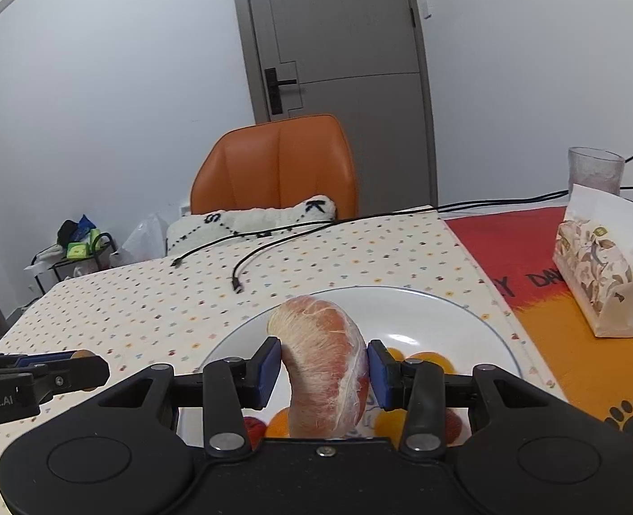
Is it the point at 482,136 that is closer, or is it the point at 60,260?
the point at 482,136

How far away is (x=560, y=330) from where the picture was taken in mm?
228

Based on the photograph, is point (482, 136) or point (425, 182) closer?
point (482, 136)

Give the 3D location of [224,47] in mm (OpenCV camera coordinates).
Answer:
(-459, -1032, 1375)

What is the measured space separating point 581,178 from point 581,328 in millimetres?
176

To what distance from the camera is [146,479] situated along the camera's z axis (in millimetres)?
41

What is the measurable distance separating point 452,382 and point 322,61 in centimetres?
165.8

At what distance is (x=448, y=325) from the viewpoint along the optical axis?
0.22 m

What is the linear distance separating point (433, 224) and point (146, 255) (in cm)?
147.8

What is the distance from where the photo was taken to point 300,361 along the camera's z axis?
13.0 centimetres

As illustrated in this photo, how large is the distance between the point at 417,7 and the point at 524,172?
107.6 cm

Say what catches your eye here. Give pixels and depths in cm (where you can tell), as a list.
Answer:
- tissue pack [608,274]: 19.5 cm
- large peeled pink pomelo segment [328,364]: 12.5 cm
- glass cup [595,171]
- plate [451,323]: 22.2 cm

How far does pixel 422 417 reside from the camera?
6.5cm

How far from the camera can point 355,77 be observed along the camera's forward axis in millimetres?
1464

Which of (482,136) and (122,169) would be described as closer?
(482,136)

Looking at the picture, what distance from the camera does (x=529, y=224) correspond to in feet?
1.35

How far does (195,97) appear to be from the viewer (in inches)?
58.13

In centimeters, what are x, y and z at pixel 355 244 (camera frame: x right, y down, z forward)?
(5.0, -1.6, 43.1)
